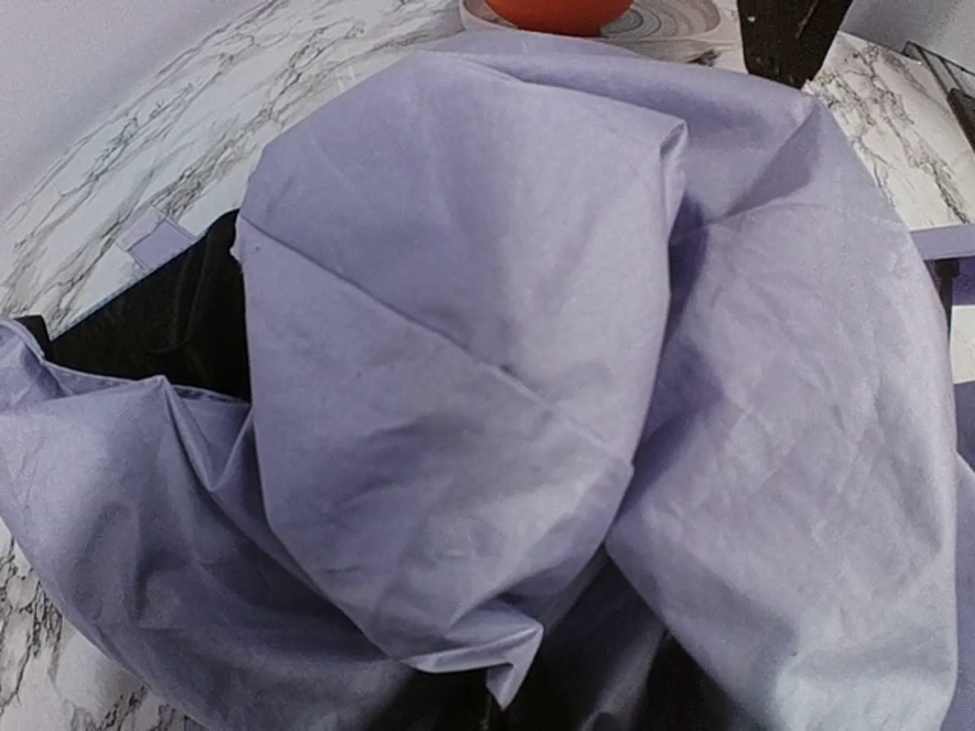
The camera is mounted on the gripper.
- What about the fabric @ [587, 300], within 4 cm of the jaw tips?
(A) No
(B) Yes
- A
